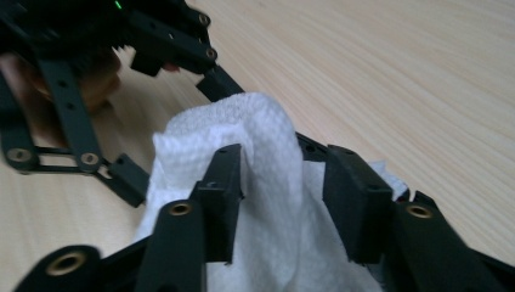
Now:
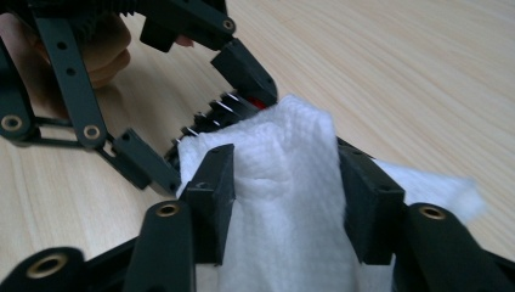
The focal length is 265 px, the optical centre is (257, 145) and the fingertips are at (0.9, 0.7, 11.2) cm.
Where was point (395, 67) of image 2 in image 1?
[378, 68]
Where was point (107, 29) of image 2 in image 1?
[101, 60]
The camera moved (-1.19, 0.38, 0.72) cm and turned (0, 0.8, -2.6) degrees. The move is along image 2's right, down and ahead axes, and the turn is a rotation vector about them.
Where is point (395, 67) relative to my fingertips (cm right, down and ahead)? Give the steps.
Same point in image 1: (378, 68)
Lens distortion: small
Without the rotation = (378, 68) rotated by (0, -0.8, 2.6) degrees = (377, 74)
Parallax in x = 377 - 395 = -18 px
Pixels from centre = 377 - 257 = 120 px
Depth = (focal length × move right - pixels from centre × move ahead) / parallax = (265 × (-1.19) - 120 × 0.72) / (-18) = (-315.35 - 86.4) / (-18) = -401.75 / (-18) = 22.3 cm
Right of the camera = (x - centre x) × depth / focal length = (395 - 257) × 22.3 / 265 = 11.6 cm
Down from the camera = (y - centre y) × depth / focal length = (67 - 145) × 22.3 / 265 = -6.6 cm
From the fingertips = (right, down, depth) - fingertips = (11.6, -6.6, 22.3) - (0.9, 0.7, 11.2) = (10.7, -7.3, 11.1) cm
Would closing now pinch that exact spot? no
